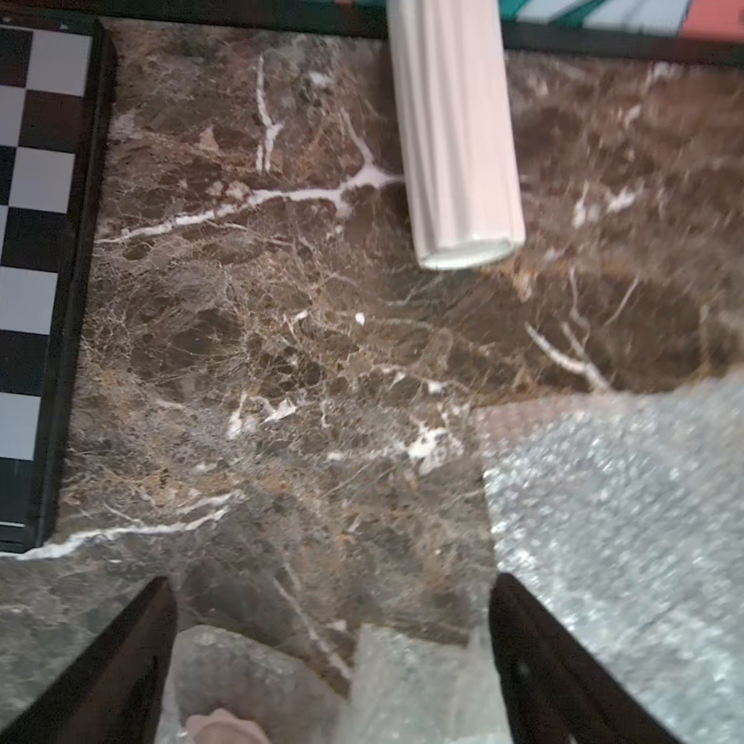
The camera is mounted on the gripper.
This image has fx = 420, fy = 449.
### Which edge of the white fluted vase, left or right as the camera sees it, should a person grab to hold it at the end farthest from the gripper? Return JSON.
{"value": "right"}

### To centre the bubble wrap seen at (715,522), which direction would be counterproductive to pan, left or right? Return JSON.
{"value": "left"}

